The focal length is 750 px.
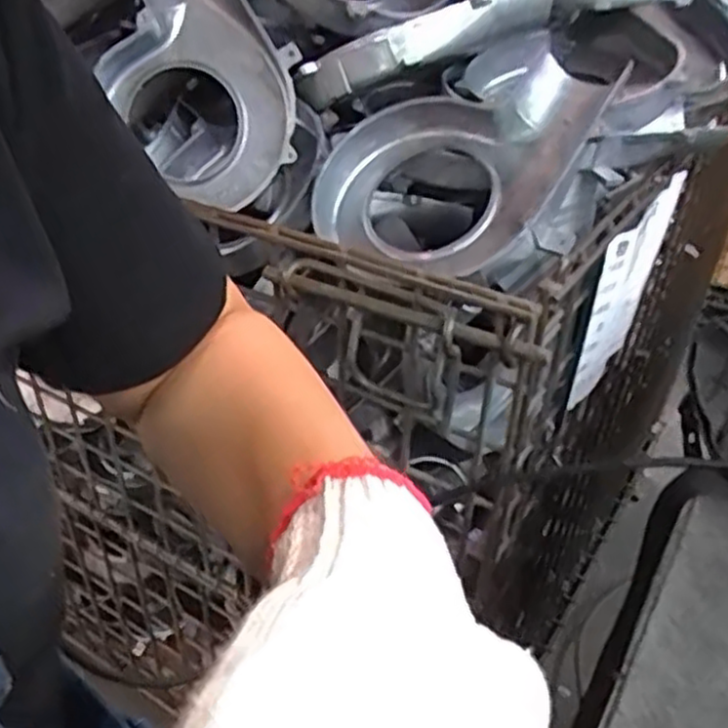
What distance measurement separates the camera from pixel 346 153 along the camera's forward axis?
52.5cm

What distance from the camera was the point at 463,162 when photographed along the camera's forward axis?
20.91 inches

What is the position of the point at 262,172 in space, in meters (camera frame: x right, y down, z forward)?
(-0.076, -0.144, 0.566)

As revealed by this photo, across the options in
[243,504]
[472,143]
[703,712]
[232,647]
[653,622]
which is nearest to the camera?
[232,647]

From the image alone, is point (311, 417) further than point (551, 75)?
No

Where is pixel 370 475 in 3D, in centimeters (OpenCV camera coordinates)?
(0.2, 3.1, 21.1)

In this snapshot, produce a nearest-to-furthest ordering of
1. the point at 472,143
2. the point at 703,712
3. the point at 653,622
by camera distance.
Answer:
1. the point at 703,712
2. the point at 653,622
3. the point at 472,143

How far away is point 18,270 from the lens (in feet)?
0.708

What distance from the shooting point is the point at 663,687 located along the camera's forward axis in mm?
333

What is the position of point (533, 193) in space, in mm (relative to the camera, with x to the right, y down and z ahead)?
(105, -106, 467)

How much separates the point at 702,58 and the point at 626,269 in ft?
1.031

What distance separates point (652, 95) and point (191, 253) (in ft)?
1.212

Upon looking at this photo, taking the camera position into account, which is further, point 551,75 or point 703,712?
point 551,75

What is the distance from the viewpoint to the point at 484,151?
508 millimetres

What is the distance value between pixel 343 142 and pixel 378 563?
0.387 m

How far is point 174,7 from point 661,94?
1.145 ft

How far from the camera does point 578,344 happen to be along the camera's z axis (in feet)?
1.784

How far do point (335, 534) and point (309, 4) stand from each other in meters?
0.436

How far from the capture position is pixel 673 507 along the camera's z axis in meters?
0.439

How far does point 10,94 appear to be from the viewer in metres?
0.215

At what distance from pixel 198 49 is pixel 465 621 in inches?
19.57

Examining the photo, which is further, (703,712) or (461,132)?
(461,132)

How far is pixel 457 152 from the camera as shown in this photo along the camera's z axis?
53.2cm
